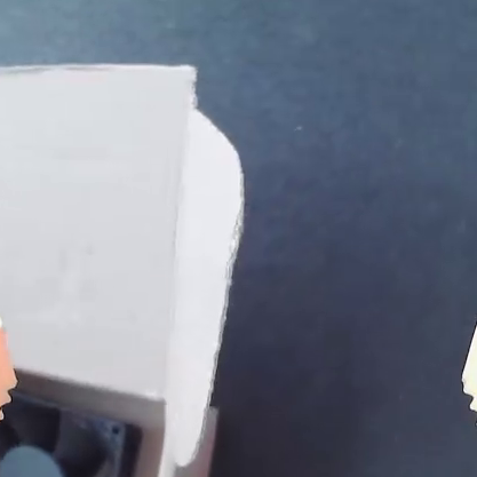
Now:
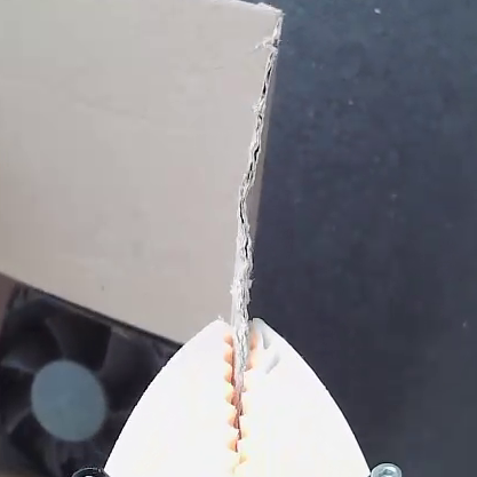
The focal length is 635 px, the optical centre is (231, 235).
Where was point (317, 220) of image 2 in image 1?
[255, 318]
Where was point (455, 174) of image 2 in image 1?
[378, 264]
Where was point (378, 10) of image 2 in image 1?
[299, 127]
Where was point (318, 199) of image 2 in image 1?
[254, 300]
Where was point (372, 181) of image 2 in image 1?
[302, 279]
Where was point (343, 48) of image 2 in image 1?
[269, 165]
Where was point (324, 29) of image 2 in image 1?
[251, 149]
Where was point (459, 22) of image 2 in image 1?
[373, 128]
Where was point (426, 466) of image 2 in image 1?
out of view
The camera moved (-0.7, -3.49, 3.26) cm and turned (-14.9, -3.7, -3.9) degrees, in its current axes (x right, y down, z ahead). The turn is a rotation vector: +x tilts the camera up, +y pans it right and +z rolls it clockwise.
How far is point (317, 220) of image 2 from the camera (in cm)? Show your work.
Same point in image 1: (255, 318)
Lens distortion: small
Without the rotation = (255, 318) rotated by (14.9, 3.7, 3.9) degrees = (296, 155)
Parallax in y = 155 - 220 = -65 px
Pixels from centre = 155 - 235 = -80 px
Depth = (focal length * move down - pixels from centre * move ahead) / parallax = (635 * (-3.49) - (-80) * 3.26) / (-65) = (-2216.15 - (-260.8)) / (-65) = -1955.35 / (-65) = 30.1 cm
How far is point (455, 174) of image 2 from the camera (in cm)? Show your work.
Same point in image 1: (378, 264)
Lens distortion: too large to triangulate
Depth: about 29.6 cm
